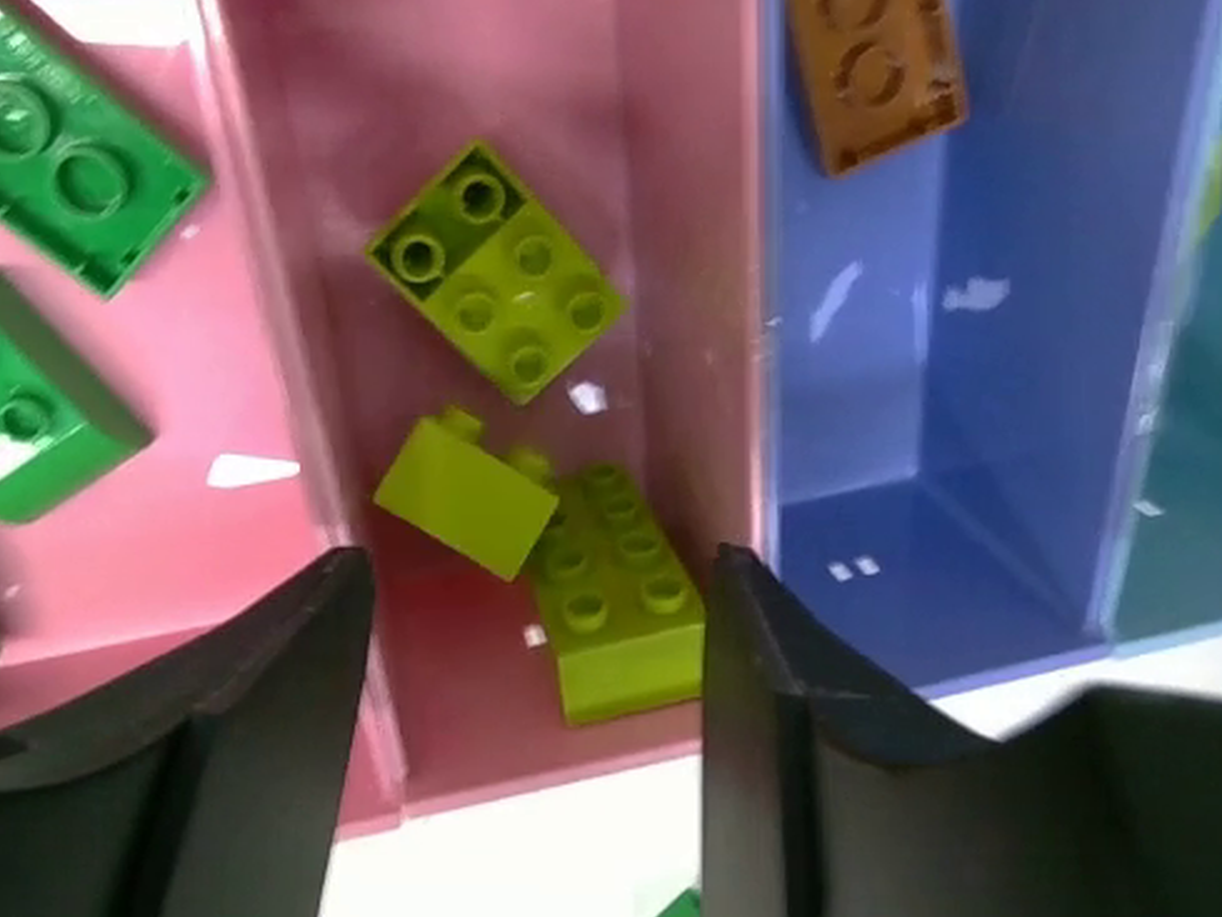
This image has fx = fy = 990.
If the end pink bin at pixel (x=331, y=18) stays put, which way does the yellow-green brick at pixel (x=615, y=593) go to reach it, right or left?
=> Left
Is the yellow-green brick at pixel (x=615, y=593) over 6 cm across? Answer yes or no.
=> No
Which way does the end pink bin at pixel (x=331, y=18) have to go in the picture to reach the yellow-green brick at pixel (x=615, y=593)? Up or down?
=> Down
